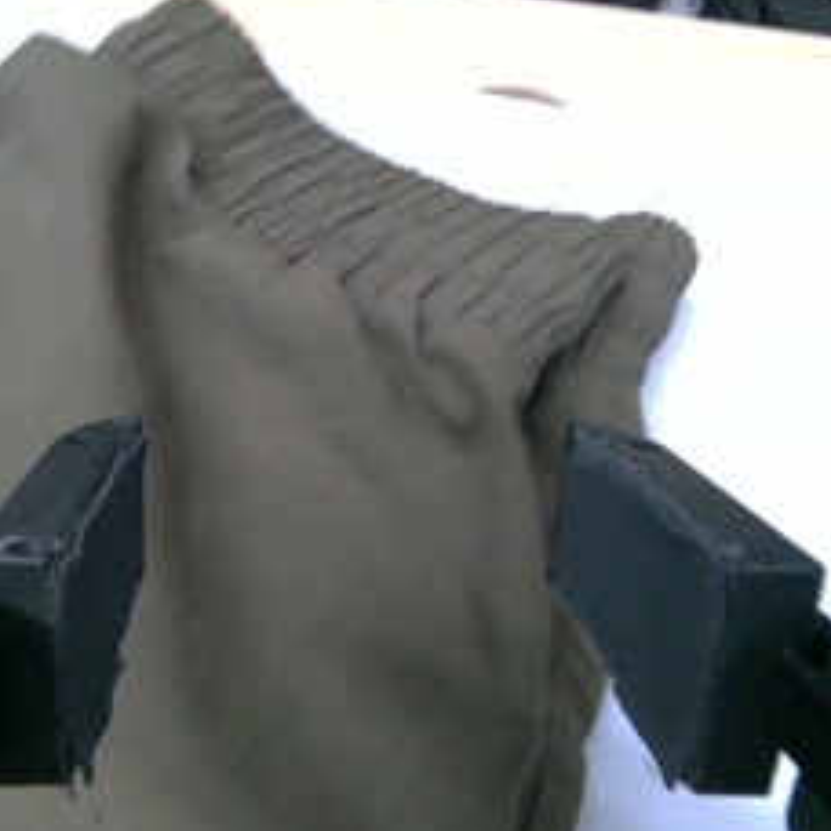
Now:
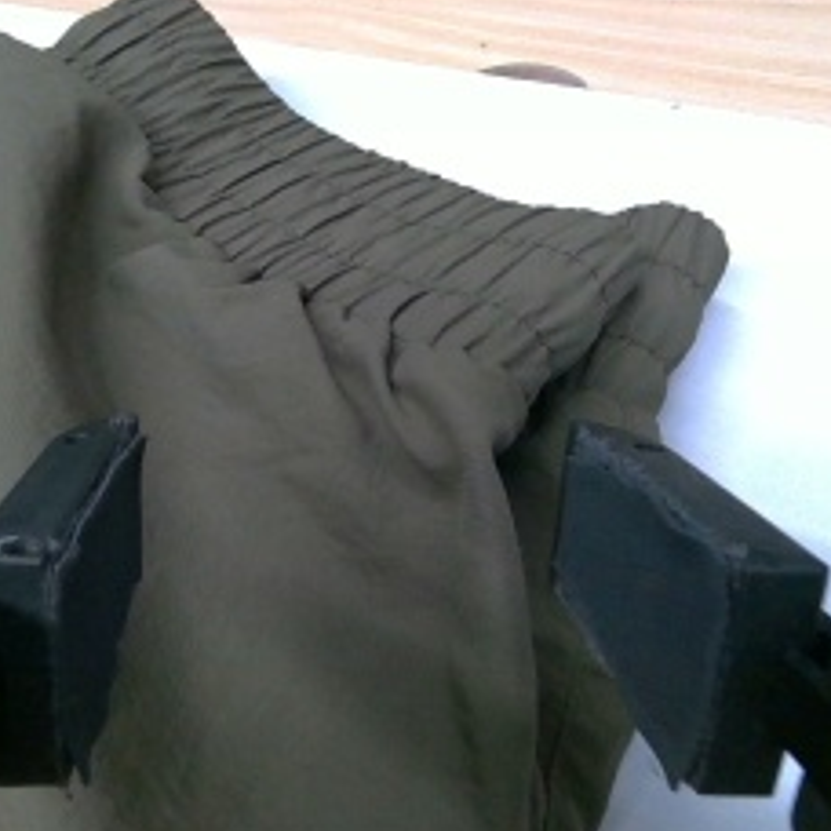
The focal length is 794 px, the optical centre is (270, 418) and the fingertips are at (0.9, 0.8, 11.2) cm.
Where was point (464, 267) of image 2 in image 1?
[477, 259]
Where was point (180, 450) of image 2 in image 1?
[227, 410]
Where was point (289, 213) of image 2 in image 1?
[319, 207]
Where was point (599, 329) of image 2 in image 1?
[593, 314]
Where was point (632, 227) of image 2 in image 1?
[618, 231]
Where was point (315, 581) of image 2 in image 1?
[350, 525]
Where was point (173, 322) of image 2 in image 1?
[220, 298]
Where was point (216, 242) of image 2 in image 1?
[255, 230]
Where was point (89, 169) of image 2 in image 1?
[140, 161]
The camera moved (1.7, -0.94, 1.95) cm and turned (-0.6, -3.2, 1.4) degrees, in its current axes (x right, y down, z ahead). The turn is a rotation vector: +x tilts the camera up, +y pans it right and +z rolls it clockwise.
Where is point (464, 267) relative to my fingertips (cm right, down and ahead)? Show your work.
In image 1: (477, 259)
Lens distortion: small
With the camera's turn undone = (477, 259) rotated by (0.6, 3.2, -1.4) degrees = (521, 242)
Parallax in x = 521 - 464 = 57 px
Pixels from centre = 521 - 270 = 251 px
Depth = (focal length × move right - pixels from centre × move ahead) / parallax = (794 × 1.7 - 251 × 1.95) / 57 = (1349.8 - 489.45) / 57 = 860.35 / 57 = 15.1 cm
Right of the camera = (x - centre x) × depth / focal length = (464 - 270) × 15.1 / 794 = 3.7 cm
Down from the camera = (y - centre y) × depth / focal length = (267 - 418) × 15.1 / 794 = -2.9 cm
From the fingertips = (right, down, depth) - fingertips = (3.7, -2.9, 15.1) - (0.9, 0.8, 11.2) = (2.8, -3.7, 3.9) cm
Would the fingertips close on that exact spot? no
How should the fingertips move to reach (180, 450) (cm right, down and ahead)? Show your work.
In image 1: (227, 410)
Lens distortion: small
With the camera's turn undone = (227, 410) rotated by (0.6, 3.2, -1.4) degrees = (271, 402)
Parallax in x = 271 - 180 = 91 px
Pixels from centre = 271 - 270 = 1 px
Depth = (focal length × move right - pixels from centre × move ahead) / parallax = (794 × 1.7 - 1 × 1.95) / 91 = (1349.8 - 1.95) / 91 = 1347.85 / 91 = 14.8 cm
Right of the camera = (x - centre x) × depth / focal length = (180 - 270) × 14.8 / 794 = -1.7 cm
Down from the camera = (y - centre y) × depth / focal length = (450 - 418) × 14.8 / 794 = 0.6 cm
From the fingertips = (right, down, depth) - fingertips = (-1.7, 0.6, 14.8) - (0.9, 0.8, 11.2) = (-2.6, -0.2, 3.6) cm
Would the fingertips close on that exact spot? no
